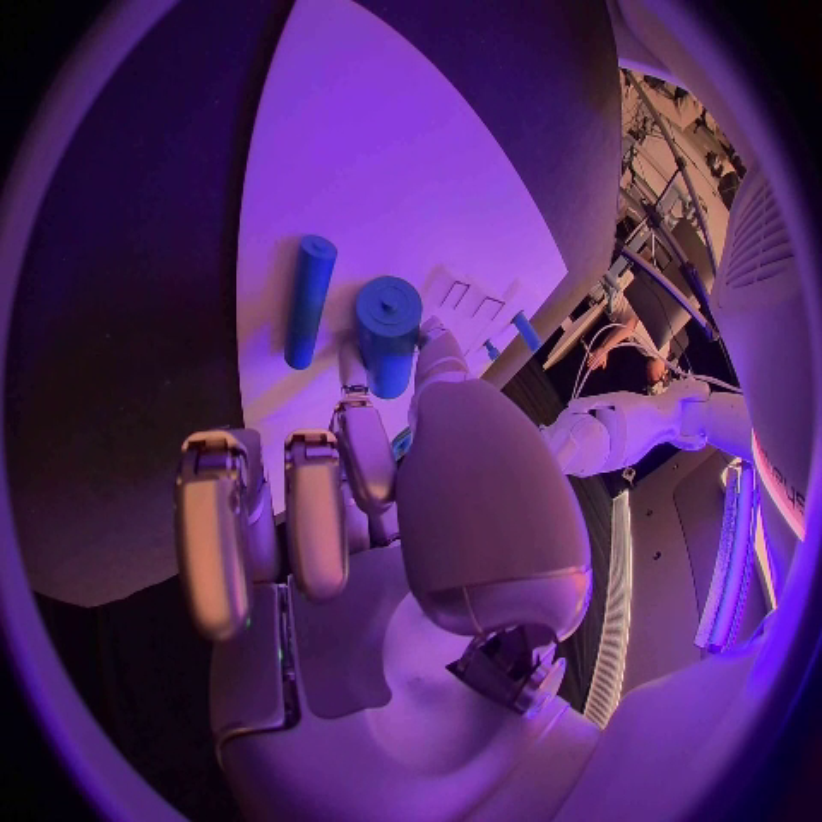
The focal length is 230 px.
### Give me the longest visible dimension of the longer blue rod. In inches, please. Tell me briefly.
Somewhere around 1.9 inches.

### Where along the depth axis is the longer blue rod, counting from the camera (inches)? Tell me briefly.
Roughly 3.1 inches.

